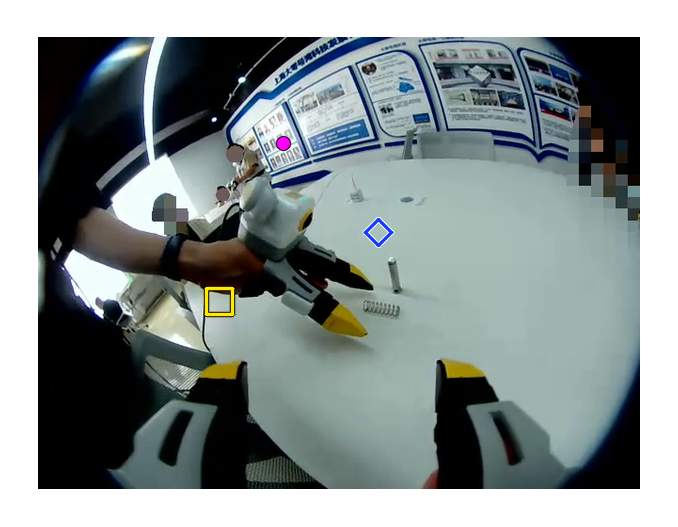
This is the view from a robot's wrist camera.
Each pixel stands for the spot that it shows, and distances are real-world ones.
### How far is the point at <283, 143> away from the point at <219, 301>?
3.332 m.

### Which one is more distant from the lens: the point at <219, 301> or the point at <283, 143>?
The point at <283, 143>.

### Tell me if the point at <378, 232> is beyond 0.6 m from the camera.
No.

